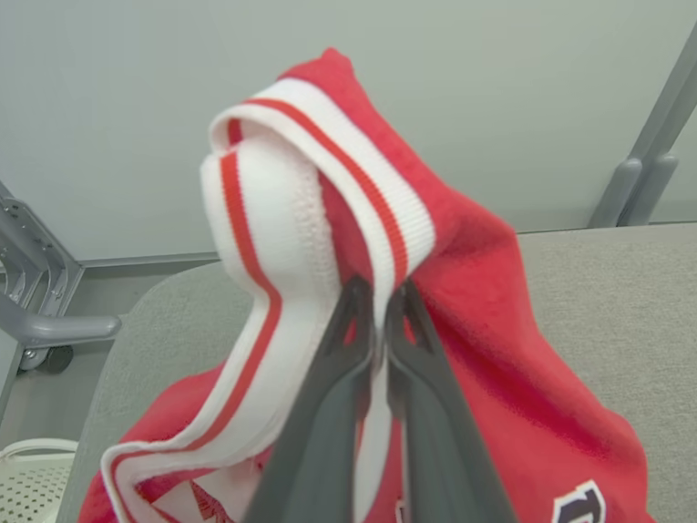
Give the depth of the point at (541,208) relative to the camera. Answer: approx. 75.9 cm
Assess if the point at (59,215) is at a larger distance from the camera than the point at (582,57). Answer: yes
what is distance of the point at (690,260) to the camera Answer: approx. 40.1 cm
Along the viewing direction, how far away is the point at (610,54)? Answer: approx. 54.9 cm
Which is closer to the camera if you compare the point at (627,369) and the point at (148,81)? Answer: the point at (627,369)
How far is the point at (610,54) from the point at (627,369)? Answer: approx. 43.0 cm
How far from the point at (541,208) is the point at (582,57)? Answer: approx. 26.7 cm
